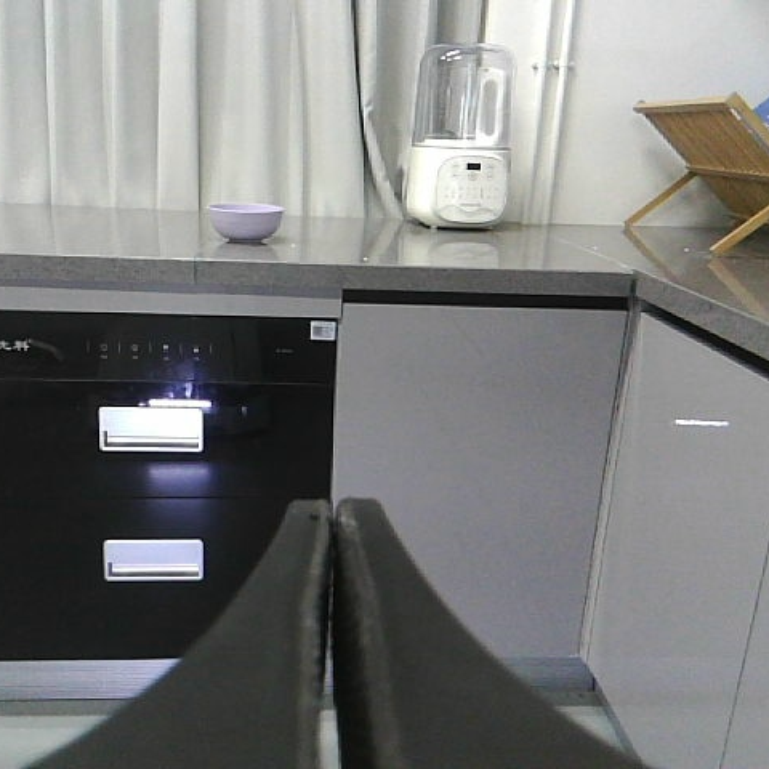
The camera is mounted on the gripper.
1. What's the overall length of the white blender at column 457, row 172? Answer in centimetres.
36.4 cm
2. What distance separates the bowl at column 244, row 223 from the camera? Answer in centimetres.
132.9 cm
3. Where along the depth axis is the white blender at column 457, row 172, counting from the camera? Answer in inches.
63.2 in
